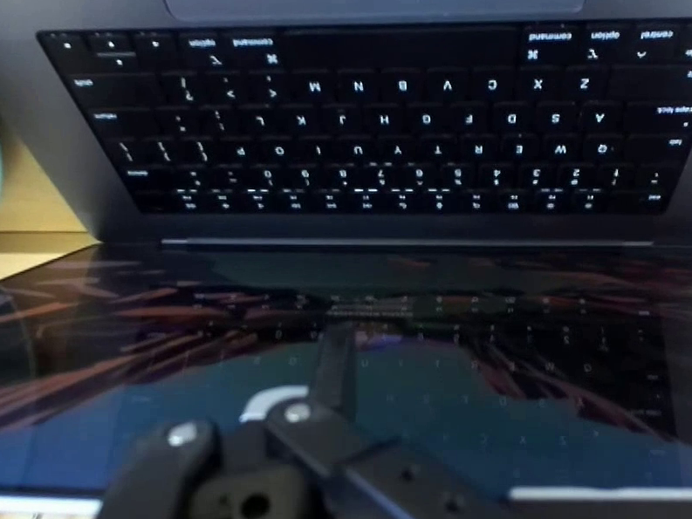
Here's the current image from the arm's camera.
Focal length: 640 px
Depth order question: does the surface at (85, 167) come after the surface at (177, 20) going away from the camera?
yes
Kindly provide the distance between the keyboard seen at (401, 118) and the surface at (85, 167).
It comes to 166 mm.
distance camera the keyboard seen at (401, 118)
Around 287 mm.
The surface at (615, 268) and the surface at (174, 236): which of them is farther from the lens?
The surface at (174, 236) is more distant.
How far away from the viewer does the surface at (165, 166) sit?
Around 331 mm.
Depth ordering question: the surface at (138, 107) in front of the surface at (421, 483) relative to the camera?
no
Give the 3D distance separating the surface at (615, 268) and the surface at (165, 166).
The distance is about 233 mm.
